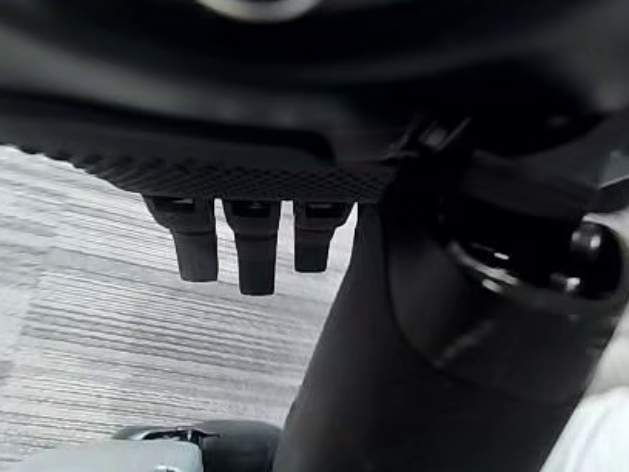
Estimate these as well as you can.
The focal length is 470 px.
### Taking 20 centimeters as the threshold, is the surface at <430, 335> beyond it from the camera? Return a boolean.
False

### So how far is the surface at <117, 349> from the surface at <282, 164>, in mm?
Approximately 503 millimeters

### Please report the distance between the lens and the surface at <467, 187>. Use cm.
Approximately 6.8 centimeters

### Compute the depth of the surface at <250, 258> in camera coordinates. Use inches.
Approximately 6.3 inches

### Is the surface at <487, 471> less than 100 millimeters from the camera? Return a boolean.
True

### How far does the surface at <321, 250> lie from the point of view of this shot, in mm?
Approximately 143 millimeters

